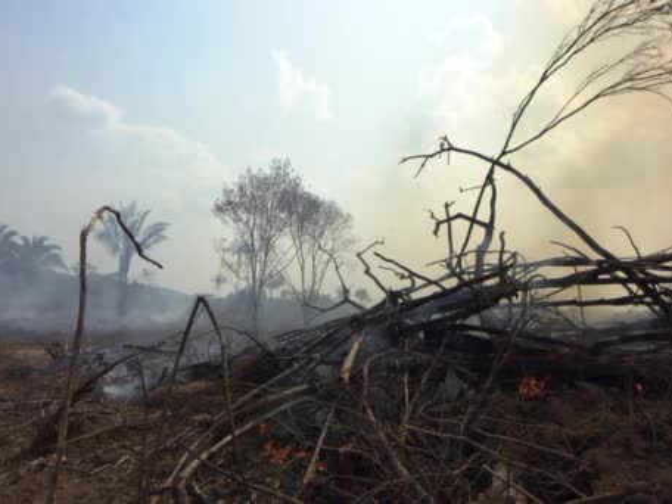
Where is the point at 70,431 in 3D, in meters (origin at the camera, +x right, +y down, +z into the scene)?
(-2.19, 1.49, 3.94)

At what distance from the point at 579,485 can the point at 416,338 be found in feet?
5.41

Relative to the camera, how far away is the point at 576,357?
9.63 feet

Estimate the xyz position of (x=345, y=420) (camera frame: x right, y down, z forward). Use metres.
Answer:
(0.06, 1.02, 2.73)

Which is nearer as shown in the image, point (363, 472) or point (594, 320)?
point (363, 472)

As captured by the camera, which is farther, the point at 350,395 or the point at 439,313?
the point at 439,313

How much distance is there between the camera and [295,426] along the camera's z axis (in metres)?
2.78

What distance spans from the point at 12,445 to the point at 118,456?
1.37m

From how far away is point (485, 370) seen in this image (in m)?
3.31

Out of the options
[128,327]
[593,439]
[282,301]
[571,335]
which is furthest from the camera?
[282,301]

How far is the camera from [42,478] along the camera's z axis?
127 inches

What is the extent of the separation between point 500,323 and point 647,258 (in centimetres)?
117

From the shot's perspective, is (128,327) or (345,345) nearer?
(345,345)

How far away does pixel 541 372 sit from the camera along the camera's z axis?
10.2 ft

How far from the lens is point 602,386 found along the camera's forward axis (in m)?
2.84

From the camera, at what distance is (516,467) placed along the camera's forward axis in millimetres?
2270

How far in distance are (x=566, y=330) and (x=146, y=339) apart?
20.9 metres

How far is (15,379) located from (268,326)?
22.0m

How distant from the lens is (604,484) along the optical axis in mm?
1977

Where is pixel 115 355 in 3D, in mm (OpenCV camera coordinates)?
(-5154, 2456, 11116)

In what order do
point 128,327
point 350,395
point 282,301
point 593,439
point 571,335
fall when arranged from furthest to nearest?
point 282,301 > point 128,327 > point 571,335 > point 350,395 > point 593,439

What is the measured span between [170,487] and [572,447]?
203 centimetres

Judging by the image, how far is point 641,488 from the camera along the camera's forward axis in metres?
1.84
